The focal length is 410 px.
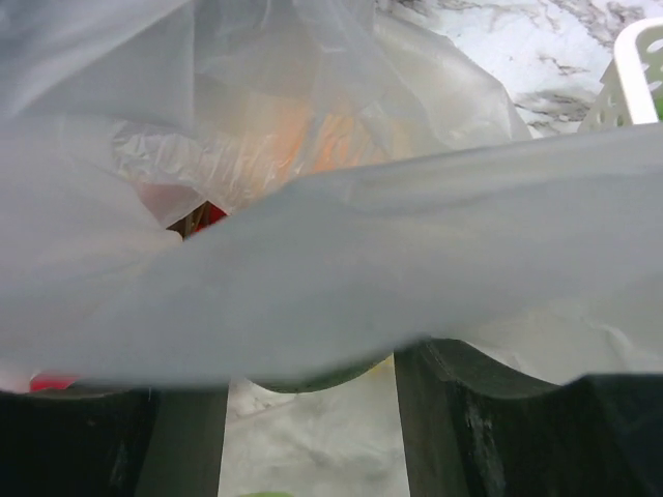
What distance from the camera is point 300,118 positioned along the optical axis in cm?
29.4

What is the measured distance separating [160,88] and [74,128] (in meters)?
0.066

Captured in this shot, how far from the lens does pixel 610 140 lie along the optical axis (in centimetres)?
22.2

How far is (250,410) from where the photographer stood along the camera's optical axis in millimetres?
250

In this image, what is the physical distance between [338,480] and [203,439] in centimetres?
16.5

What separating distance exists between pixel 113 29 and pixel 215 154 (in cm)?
12.8

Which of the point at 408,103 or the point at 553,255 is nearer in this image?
the point at 553,255

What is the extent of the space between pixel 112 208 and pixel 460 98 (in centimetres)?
24.9

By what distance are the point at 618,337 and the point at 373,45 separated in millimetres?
254

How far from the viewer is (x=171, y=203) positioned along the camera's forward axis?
27.1 centimetres

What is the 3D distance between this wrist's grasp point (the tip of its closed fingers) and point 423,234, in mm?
100

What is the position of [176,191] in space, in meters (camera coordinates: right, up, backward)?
(-0.106, 0.040, -0.272)

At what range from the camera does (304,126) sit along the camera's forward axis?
0.961 feet

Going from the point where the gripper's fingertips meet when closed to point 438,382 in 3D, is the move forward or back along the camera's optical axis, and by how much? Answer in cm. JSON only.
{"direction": "back", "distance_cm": 6.8}

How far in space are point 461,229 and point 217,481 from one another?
17.3 cm

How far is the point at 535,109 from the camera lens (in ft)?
0.926

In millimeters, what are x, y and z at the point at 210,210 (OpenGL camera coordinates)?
(-87, 28, -287)

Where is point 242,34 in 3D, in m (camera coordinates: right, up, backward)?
(-0.070, 0.166, -0.309)

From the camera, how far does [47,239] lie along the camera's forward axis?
242mm

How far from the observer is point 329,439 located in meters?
0.238

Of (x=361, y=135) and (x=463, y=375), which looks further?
(x=361, y=135)

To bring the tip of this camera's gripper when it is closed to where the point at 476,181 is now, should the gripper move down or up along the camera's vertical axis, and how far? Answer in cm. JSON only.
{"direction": "up", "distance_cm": 6.1}

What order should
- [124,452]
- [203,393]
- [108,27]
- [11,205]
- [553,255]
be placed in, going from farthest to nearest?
[108,27] → [11,205] → [553,255] → [203,393] → [124,452]

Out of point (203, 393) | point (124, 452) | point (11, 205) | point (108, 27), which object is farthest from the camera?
point (108, 27)

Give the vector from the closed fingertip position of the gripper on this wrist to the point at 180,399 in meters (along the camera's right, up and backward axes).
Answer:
(-0.025, -0.010, 0.068)

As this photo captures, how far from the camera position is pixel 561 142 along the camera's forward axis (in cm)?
24.5

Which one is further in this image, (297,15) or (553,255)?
(297,15)
